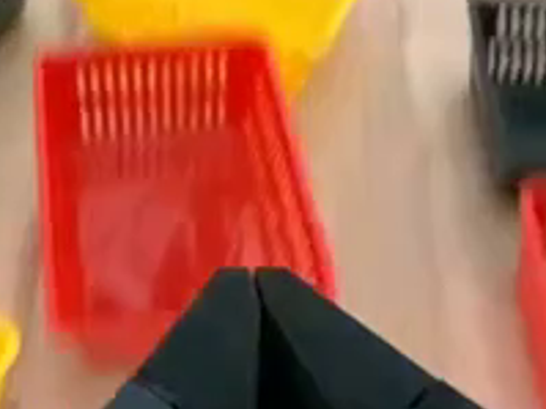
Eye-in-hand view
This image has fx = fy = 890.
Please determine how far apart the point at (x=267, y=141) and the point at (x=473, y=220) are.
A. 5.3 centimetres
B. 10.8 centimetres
B
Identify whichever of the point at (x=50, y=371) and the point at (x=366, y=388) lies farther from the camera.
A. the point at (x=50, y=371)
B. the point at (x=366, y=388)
A
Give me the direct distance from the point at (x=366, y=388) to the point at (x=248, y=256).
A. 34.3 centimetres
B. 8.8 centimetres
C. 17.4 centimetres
A
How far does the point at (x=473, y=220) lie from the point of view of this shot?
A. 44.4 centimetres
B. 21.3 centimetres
A
